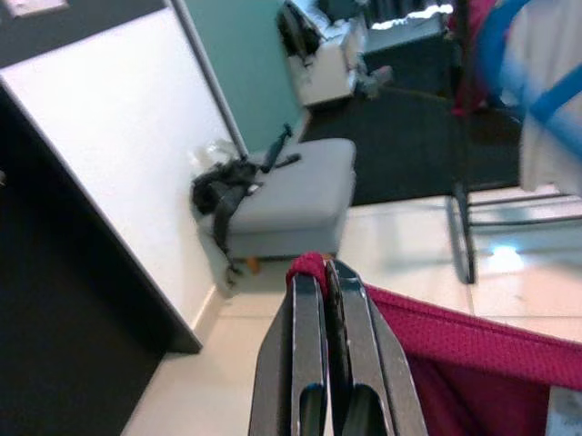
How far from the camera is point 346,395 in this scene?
0.07 m

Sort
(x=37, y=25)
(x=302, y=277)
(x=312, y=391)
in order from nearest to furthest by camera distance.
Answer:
(x=312, y=391)
(x=302, y=277)
(x=37, y=25)

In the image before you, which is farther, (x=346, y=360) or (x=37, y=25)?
(x=37, y=25)

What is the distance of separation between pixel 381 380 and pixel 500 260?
1.33 meters

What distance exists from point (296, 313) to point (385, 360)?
0.068ft

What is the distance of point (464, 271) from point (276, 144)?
2.850 feet

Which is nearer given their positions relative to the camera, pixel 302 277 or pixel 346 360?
pixel 346 360

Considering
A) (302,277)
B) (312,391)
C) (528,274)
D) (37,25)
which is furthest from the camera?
(528,274)

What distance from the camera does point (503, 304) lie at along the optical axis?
42.66 inches

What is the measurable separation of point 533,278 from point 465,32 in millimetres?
753

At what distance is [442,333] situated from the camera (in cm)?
10.6

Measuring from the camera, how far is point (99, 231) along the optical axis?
3.194ft

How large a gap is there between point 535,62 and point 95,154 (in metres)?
1.21

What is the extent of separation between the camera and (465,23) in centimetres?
87.7

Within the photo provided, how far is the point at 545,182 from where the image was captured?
1142mm

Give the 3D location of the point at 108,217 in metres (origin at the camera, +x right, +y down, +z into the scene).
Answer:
(-0.503, 0.001, 1.003)

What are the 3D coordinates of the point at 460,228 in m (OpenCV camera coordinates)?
(0.634, 0.043, 1.392)

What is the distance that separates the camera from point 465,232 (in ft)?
3.87

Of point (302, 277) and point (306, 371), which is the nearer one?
point (306, 371)

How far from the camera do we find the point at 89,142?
38.22 inches

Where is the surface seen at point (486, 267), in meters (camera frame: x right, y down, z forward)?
(0.638, 0.166, 1.208)

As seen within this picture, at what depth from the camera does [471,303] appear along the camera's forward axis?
1.12 m

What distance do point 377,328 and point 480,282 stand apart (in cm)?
124.4
